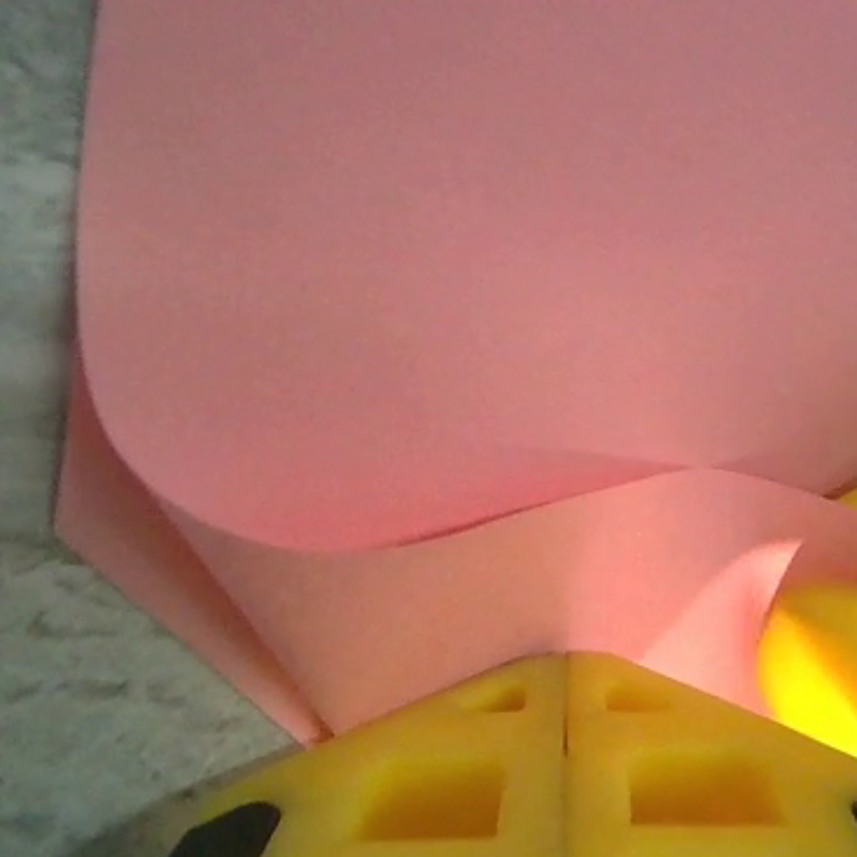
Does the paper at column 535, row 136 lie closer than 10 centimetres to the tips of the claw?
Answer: Yes.
